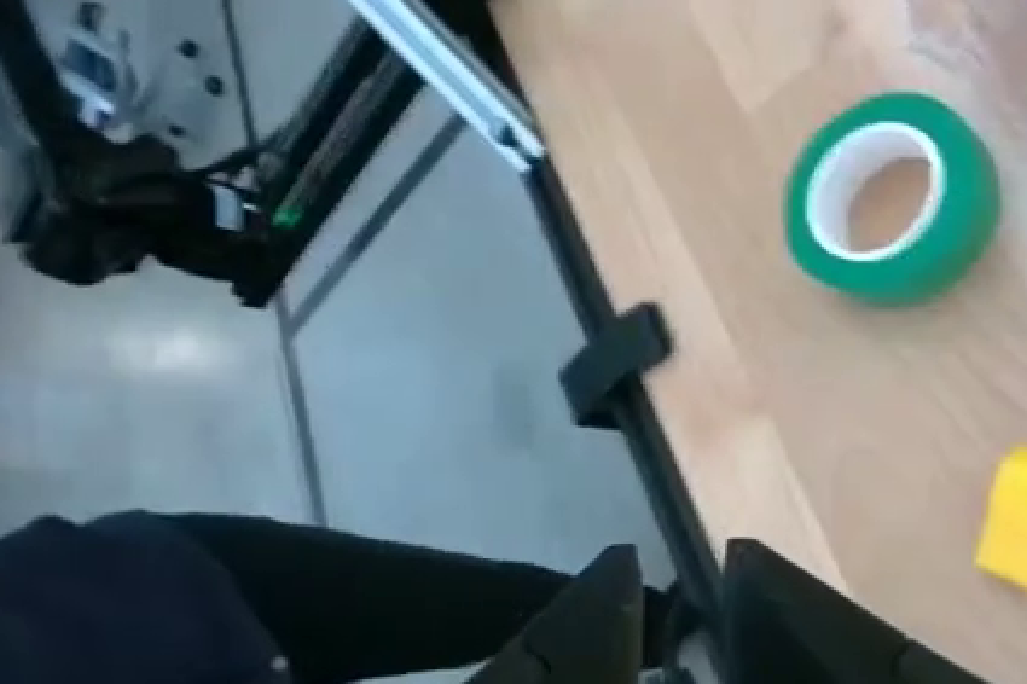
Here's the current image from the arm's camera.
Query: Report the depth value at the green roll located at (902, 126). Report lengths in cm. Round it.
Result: Approx. 24 centimeters.
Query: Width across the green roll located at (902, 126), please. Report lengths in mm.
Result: Approx. 65 millimeters.
